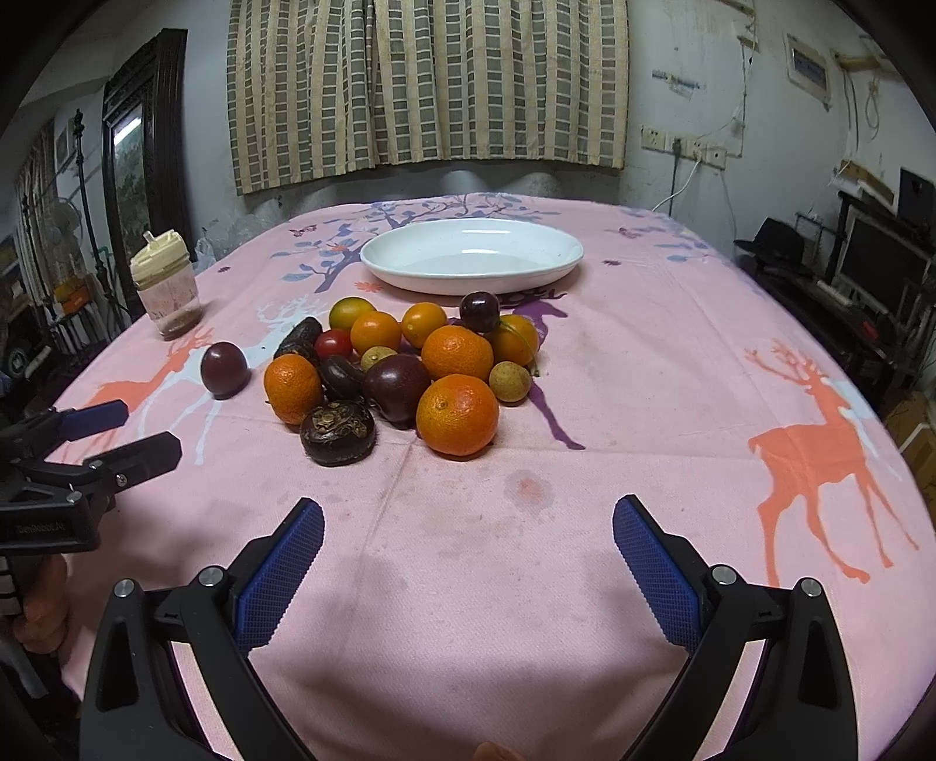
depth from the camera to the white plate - 17.0in
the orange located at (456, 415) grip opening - 1.6in
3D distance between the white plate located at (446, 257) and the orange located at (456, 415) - 12.5in
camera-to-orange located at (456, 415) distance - 6.9in
